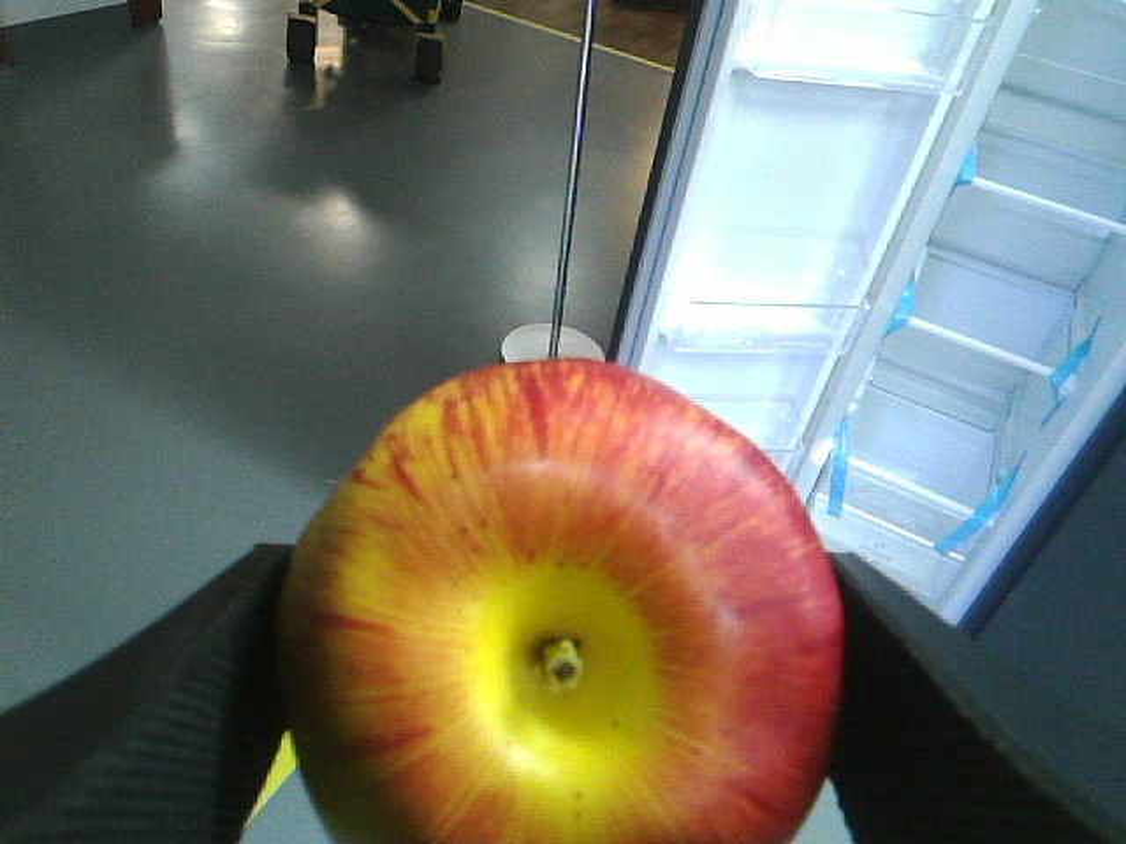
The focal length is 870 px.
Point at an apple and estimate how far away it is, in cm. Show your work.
Position in the image: (560, 625)
Opposite edges: (280, 602), (838, 602)
Apparent size = 838 − 280 = 558 px
Physical size ≈ 6.4 cm
Distance from the camera = focal length × physical size / apparent size = 870 × 6.4 / 558 = 10.0 cm
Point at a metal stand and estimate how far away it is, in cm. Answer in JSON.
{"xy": [537, 341], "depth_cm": 230.6}
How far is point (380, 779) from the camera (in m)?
0.090
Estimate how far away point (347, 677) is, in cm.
9.2
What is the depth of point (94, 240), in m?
2.421
